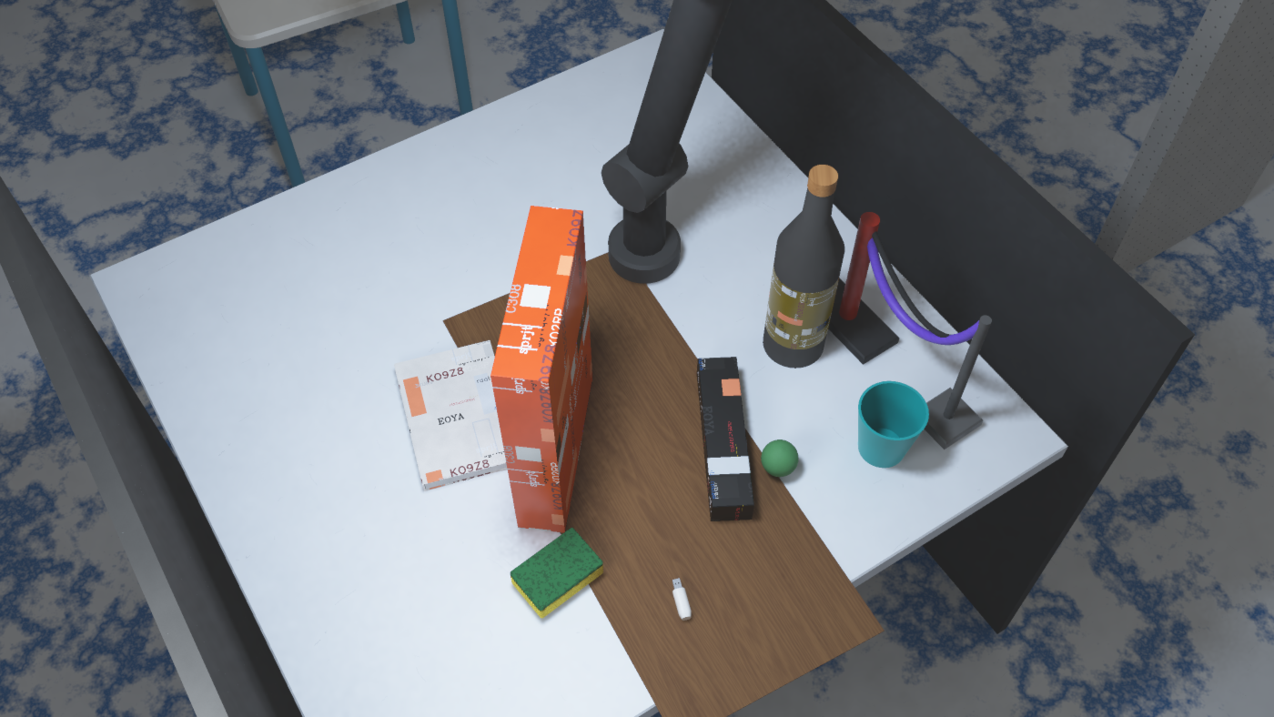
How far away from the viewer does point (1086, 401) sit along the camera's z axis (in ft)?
5.031

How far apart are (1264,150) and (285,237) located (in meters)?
1.882

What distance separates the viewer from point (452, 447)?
1409 millimetres

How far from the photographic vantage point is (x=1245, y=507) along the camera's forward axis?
2.163 metres

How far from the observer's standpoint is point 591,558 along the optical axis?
131.7 cm

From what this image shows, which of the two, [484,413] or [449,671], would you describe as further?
[484,413]

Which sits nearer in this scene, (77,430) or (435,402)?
(77,430)

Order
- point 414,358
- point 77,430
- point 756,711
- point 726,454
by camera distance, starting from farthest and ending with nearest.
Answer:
point 756,711, point 414,358, point 726,454, point 77,430

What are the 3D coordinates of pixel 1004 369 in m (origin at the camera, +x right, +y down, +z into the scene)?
(0.500, 0.015, 1.660)

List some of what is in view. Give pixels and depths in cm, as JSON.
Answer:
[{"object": "plug", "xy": [681, 600], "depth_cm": 130.5}]

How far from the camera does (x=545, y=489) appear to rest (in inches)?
50.57

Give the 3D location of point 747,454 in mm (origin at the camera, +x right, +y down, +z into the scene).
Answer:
(125, 109, 1380)

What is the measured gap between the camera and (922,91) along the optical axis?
5.128 ft

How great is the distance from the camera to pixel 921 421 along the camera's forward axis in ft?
4.493

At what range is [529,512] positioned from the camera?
1333 mm

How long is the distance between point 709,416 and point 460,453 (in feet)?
0.950

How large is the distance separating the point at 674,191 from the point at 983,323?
526mm

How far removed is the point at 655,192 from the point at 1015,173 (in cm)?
44.2
